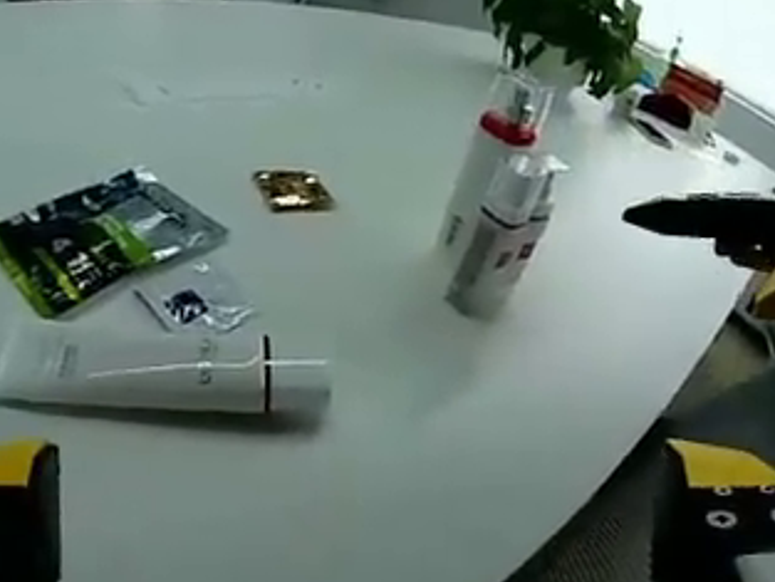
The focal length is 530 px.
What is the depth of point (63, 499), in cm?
19.3
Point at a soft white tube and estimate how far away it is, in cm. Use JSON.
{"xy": [164, 375], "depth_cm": 24.9}
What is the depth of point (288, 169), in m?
0.515
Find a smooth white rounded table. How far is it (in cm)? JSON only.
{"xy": [367, 117], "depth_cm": 69.3}
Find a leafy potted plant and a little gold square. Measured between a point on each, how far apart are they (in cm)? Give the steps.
Leafy potted plant: at (565, 18), depth ≈ 96.5 cm
Little gold square: at (293, 191), depth ≈ 47.8 cm
Gap in the image plane ≈ 62.2 cm
Depth gap = 96.5 − 47.8 = 48.7 cm
Distance = √(gap in the image plane² + depth gap²) = √(62.2² + 48.7²) = 79.0 cm
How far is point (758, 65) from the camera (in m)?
1.819
